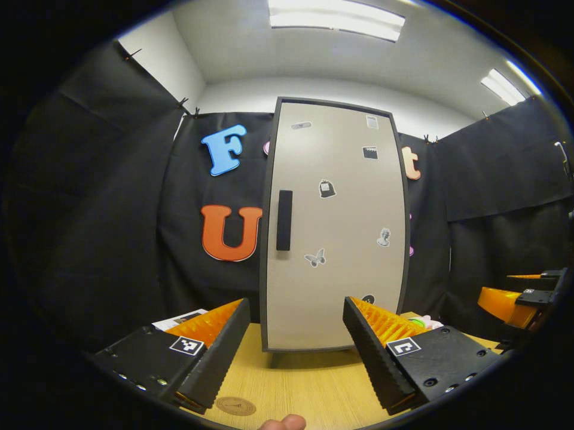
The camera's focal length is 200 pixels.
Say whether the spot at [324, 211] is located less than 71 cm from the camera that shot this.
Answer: yep
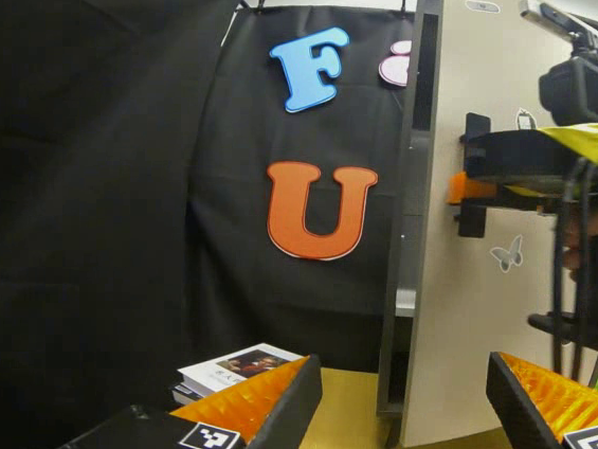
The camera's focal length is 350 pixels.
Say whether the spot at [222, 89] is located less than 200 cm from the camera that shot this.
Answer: yep
